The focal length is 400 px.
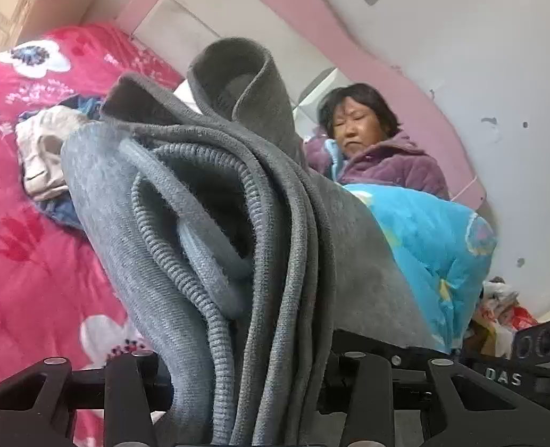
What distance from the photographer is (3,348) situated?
470mm

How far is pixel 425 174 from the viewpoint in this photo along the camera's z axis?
3.222 ft

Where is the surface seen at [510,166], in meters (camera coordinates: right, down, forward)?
(0.909, -0.225, 1.338)

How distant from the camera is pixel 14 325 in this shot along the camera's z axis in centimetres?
50.4

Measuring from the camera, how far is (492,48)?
116.2cm

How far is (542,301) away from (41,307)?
76.96 inches

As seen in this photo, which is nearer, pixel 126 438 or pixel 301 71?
pixel 126 438

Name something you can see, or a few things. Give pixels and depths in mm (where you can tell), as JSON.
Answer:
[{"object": "purple jacket", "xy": [376, 149], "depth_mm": 1009}, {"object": "blue quilt", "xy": [429, 239]}, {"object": "grey knit garment", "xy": [227, 223]}]

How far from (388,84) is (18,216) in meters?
1.162

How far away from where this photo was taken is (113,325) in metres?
0.639

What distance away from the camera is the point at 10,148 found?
0.683 m

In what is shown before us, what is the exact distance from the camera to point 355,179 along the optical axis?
1003 millimetres

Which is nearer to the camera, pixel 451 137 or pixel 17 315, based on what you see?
pixel 17 315

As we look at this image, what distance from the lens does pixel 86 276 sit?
0.657 m

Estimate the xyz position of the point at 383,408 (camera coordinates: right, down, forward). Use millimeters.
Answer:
(22, 37, 72)

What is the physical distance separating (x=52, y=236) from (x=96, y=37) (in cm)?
81.3

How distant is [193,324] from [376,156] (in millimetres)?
977

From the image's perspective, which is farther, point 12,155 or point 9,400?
point 12,155
